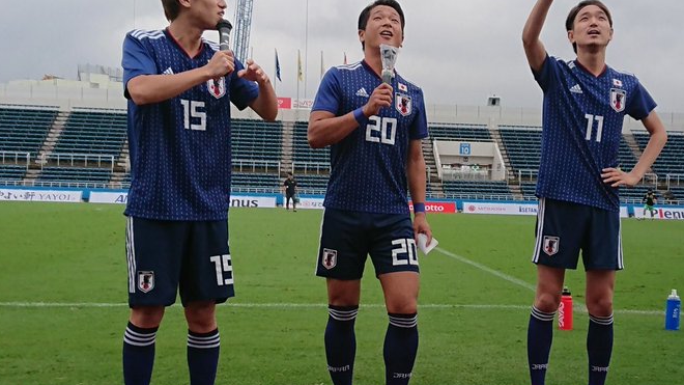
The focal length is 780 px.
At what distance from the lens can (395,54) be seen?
389cm

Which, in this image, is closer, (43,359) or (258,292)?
(43,359)

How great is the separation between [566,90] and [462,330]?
2.99 m

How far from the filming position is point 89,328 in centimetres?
677

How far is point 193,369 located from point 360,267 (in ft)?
3.26

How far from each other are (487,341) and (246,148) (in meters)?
52.0

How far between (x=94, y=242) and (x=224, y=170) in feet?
40.6

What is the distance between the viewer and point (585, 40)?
4379 millimetres

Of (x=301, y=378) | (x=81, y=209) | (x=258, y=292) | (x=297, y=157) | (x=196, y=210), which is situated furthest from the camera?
(x=297, y=157)

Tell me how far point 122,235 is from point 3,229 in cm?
276

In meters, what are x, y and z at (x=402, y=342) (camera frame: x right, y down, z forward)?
(0.33, 0.80, 4.15)

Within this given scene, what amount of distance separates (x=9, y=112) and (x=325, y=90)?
201ft

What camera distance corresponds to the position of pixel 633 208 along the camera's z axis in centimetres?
3936

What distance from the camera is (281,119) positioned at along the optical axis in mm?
61882

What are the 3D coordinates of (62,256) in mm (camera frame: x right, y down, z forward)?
(-4293, 1003, 12859)

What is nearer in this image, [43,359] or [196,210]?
[196,210]

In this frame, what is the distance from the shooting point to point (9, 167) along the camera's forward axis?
172ft

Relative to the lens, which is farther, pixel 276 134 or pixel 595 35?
pixel 276 134

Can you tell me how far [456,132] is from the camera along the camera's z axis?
59.2m

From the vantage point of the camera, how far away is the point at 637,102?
178 inches

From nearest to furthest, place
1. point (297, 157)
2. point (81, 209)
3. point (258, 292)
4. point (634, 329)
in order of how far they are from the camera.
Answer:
point (634, 329)
point (258, 292)
point (81, 209)
point (297, 157)

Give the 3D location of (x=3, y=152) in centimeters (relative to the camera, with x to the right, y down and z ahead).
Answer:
(-2169, -261, 5416)

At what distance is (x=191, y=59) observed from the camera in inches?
158
